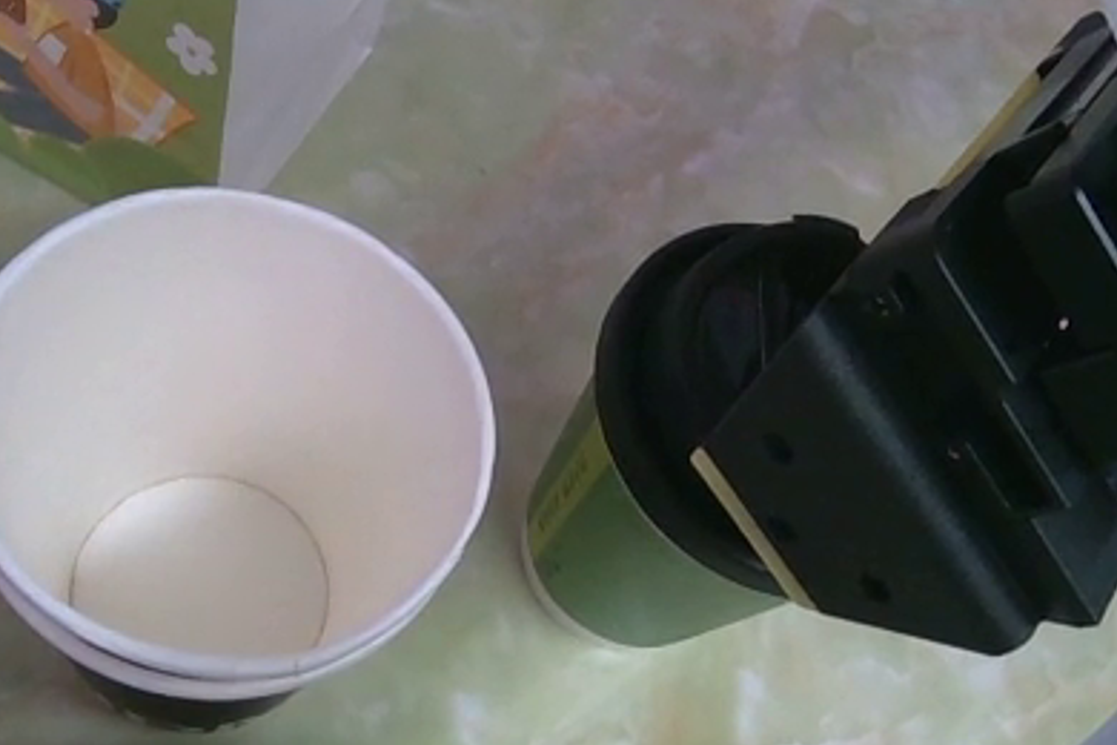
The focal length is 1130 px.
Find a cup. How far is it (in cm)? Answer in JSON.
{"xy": [219, 419], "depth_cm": 26.3}
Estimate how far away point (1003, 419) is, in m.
0.150
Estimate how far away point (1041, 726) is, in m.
0.373
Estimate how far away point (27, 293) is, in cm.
18.7
